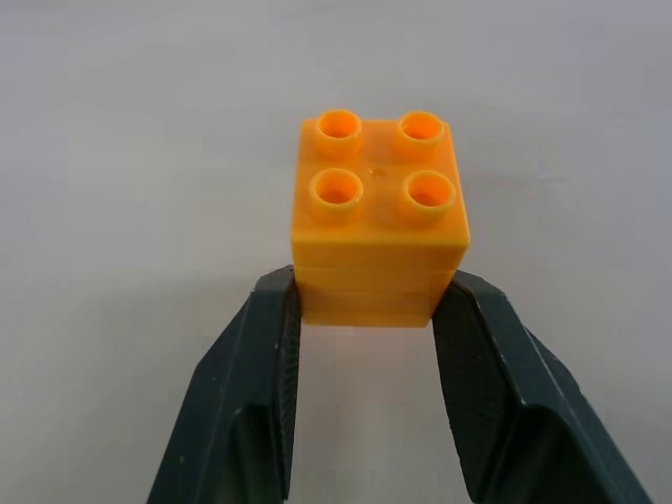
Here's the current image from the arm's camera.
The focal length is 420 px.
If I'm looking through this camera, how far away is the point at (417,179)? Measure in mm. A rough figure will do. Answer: The distance from the camera to the point at (417,179) is 78 mm.
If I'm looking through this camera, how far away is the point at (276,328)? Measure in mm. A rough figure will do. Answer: The distance from the camera to the point at (276,328) is 72 mm.
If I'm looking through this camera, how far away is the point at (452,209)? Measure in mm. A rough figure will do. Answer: The distance from the camera to the point at (452,209) is 78 mm.
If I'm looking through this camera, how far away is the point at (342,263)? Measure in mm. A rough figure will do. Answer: The distance from the camera to the point at (342,263) is 80 mm.
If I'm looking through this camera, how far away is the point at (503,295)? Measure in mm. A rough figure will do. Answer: The distance from the camera to the point at (503,295) is 78 mm.
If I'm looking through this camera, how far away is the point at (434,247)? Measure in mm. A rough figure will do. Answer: The distance from the camera to the point at (434,247) is 75 mm.
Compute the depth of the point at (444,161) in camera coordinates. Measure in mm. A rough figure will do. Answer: The z-distance from the camera to the point at (444,161) is 85 mm.
